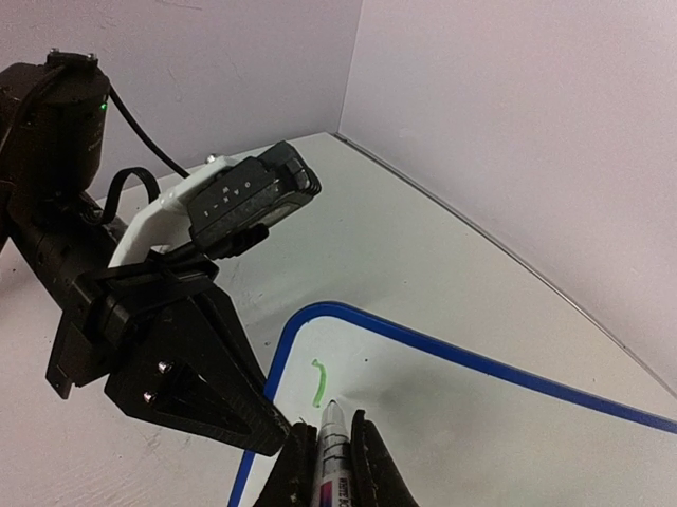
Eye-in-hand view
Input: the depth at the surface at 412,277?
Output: The surface at 412,277 has a depth from the camera of 44.5 centimetres.
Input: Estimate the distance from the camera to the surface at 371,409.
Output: The z-distance from the camera to the surface at 371,409 is 14.4 centimetres.
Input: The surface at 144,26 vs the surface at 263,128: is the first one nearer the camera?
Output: yes
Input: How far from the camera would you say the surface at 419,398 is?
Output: Seen from the camera, the surface at 419,398 lies at a depth of 13.9 centimetres.
